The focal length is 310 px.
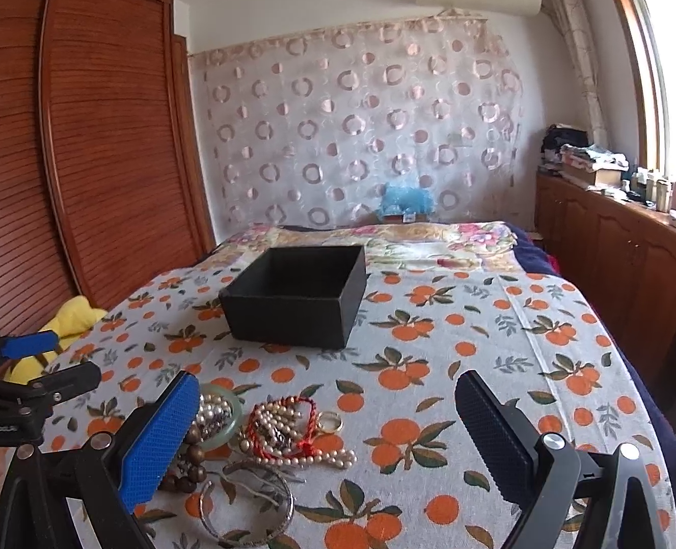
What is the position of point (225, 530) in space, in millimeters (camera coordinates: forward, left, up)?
(137, 69, -158)

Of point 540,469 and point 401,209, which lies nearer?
point 540,469

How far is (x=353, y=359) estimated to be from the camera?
281 millimetres

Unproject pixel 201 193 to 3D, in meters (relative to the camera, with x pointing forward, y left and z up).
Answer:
(2.201, 1.042, 0.634)

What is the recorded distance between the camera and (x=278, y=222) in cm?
232.2

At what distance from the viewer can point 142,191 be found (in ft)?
3.421

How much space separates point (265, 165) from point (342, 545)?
7.546ft

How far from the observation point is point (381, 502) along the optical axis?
0.153 metres

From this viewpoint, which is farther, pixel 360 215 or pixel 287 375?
pixel 360 215

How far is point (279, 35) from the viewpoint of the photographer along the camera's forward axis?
1731 millimetres

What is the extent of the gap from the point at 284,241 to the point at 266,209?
0.907m

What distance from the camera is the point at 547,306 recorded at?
1.015 feet

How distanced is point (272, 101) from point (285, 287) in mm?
2019

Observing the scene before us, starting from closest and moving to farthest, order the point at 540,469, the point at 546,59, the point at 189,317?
the point at 540,469 → the point at 189,317 → the point at 546,59

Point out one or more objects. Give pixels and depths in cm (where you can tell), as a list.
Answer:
- blue plush (404,201): 206.1 cm
- cluttered wooden cabinet (636,229)
- wooden wardrobe (50,148)
- silver bangle (249,510)
- gold ring (330,421)

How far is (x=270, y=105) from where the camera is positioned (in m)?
1.965

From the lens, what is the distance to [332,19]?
65.05 inches

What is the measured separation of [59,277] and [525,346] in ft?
3.693
